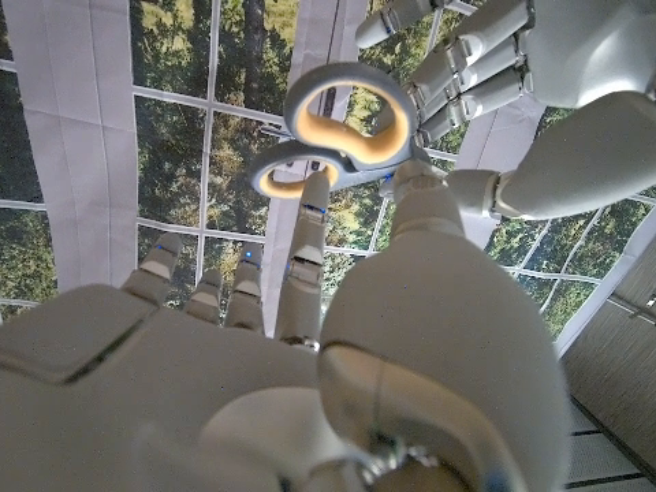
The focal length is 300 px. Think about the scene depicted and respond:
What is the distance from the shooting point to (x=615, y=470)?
1588 millimetres

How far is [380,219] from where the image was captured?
613 mm

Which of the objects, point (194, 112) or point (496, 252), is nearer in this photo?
point (194, 112)

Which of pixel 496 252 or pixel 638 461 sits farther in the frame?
pixel 638 461

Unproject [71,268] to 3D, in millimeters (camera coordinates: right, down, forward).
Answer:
(-489, 40, 528)

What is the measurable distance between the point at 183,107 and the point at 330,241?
13.12 inches

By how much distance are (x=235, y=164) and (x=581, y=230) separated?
78.6 cm

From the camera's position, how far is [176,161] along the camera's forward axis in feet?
1.617

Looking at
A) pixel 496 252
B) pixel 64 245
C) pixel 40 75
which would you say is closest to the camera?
pixel 40 75

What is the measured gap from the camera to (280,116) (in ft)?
1.623

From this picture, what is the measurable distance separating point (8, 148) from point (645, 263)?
2278 mm

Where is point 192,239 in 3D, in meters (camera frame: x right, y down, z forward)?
(-0.254, -0.010, 0.539)

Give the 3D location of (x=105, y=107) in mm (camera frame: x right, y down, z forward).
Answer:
(-345, -199, 442)

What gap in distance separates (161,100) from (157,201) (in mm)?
153

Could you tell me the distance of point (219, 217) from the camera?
1.762 feet

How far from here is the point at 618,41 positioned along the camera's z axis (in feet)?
0.497

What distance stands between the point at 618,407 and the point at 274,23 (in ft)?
7.386

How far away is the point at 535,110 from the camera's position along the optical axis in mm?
616

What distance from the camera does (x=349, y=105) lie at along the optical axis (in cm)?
51.5

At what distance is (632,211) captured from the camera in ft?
2.576

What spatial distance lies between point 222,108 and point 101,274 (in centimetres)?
36.9

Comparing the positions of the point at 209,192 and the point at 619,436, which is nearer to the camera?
the point at 209,192

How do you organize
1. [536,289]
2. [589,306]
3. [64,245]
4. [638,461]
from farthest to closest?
1. [638,461]
2. [589,306]
3. [536,289]
4. [64,245]
